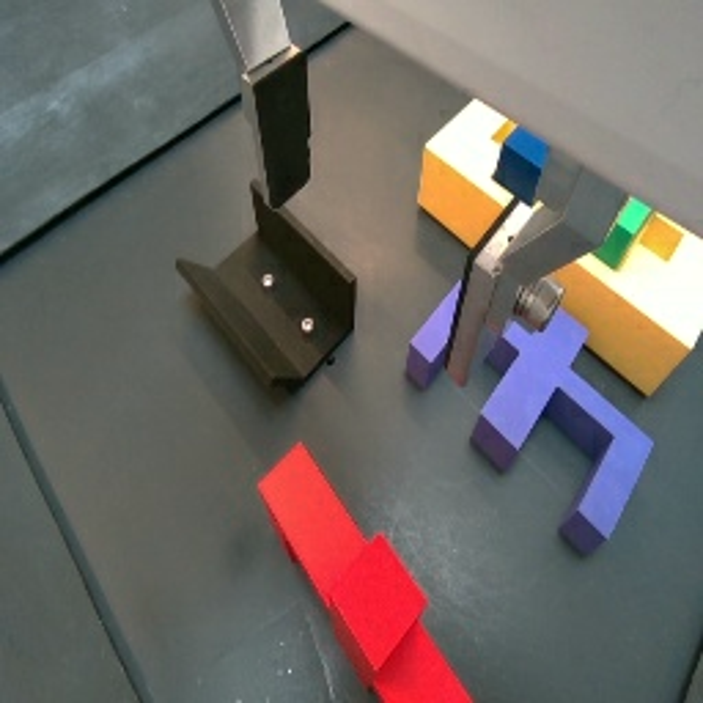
Depth of the spot at x=619, y=652 from the viewer? Report lengths in centimetres. Number only. -> 25.6
As seen in the photo, which lies farther from the camera: the spot at x=289, y=177 or the spot at x=325, y=531? -> spot at x=325, y=531
Find the distance between the spot at x=26, y=512 and the camera. Report lengths in centimetres. Number only. -> 27.8
Could you estimate how far the spot at x=479, y=135 is from the camera? Report lengths in centimetres. Number only. -> 37.9
The spot at x=292, y=556 or the spot at x=405, y=94: which one is nearer the camera? -> spot at x=292, y=556
how far is the spot at x=289, y=177 from the spot at x=479, y=135 in real life
Report lengths in centimetres. Number only. -> 25.8
